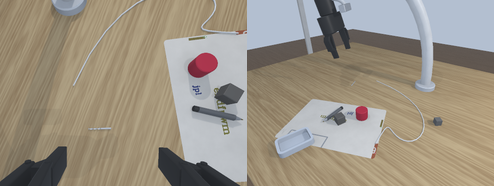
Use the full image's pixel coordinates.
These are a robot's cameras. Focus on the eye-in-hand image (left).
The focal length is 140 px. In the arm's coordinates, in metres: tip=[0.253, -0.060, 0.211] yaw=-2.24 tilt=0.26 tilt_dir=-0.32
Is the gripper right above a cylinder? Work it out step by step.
Cylinder: at (202, 65)
Where the gripper would land: (114, 140)
Offset right in the picture ≈ 0.175 m
Offset up in the picture ≈ 0.153 m
Picture right, in the arm's axes = (cos(yaw), sin(yaw)) = (cos(-2.24), sin(-2.24)) = (-0.620, -0.784)
Picture up, in the arm's axes = (-sin(yaw), cos(yaw)) = (0.784, -0.620)
Move = offset right * picture right + offset up * picture up = 0.175 * (-0.620, -0.784) + 0.153 * (0.784, -0.620) = (0.011, -0.232) m
Goal = tip + move = (0.253, -0.060) + (0.011, -0.232) = (0.264, -0.292) m
Distance to move = sqrt(0.011^2 + (-0.232)^2) = 0.232 m
Lined up (within 0.02 m)? 0.232 >= 0.02, so no
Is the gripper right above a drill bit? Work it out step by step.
Drill bit: at (101, 128)
Where the gripper would land: (114, 140)
Offset right in the picture ≈ -0.029 m
Offset up in the picture ≈ 0.025 m
Picture right, in the arm's axes = (cos(yaw), sin(yaw)) = (cos(-2.24), sin(-2.24)) = (-0.620, -0.784)
Picture up, in the arm's axes = (-sin(yaw), cos(yaw)) = (0.784, -0.620)
Move = offset right * picture right + offset up * picture up = -0.029 * (-0.620, -0.784) + 0.025 * (0.784, -0.620) = (0.038, 0.007) m
Goal = tip + move = (0.253, -0.060) + (0.038, 0.007) = (0.291, -0.053) m
Distance to move = sqrt(0.038^2 + 0.007^2) = 0.039 m
Lined up (within 0.02 m)? 0.039 >= 0.02, so no
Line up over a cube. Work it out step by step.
Cube: at (229, 94)
Where the gripper would land: (114, 140)
Offset right in the picture ≈ 0.222 m
Offset up in the picture ≈ 0.095 m
Picture right, in the arm's axes = (cos(yaw), sin(yaw)) = (cos(-2.24), sin(-2.24)) = (-0.620, -0.784)
Picture up, in the arm's axes = (-sin(yaw), cos(yaw)) = (0.784, -0.620)
Move = offset right * picture right + offset up * picture up = 0.222 * (-0.620, -0.784) + 0.095 * (0.784, -0.620) = (-0.063, -0.233) m
Goal = tip + move = (0.253, -0.060) + (-0.063, -0.233) = (0.190, -0.293) m
Distance to move = sqrt((-0.063)^2 + (-0.233)^2) = 0.241 m
Lined up before moving (within 0.02 m)? 0.241 >= 0.02, so no
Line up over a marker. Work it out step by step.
Marker: at (215, 113)
Where the gripper would land: (114, 140)
Offset right in the picture ≈ 0.204 m
Offset up in the picture ≈ 0.060 m
Picture right, in the arm's axes = (cos(yaw), sin(yaw)) = (cos(-2.24), sin(-2.24)) = (-0.620, -0.784)
Picture up, in the arm's axes = (-sin(yaw), cos(yaw)) = (0.784, -0.620)
Move = offset right * picture right + offset up * picture up = 0.204 * (-0.620, -0.784) + 0.060 * (0.784, -0.620) = (-0.079, -0.197) m
Goal = tip + move = (0.253, -0.060) + (-0.079, -0.197) = (0.174, -0.257) m
Distance to move = sqrt((-0.079)^2 + (-0.197)^2) = 0.212 m
Lined up before moving (within 0.02 m)? 0.212 >= 0.02, so no
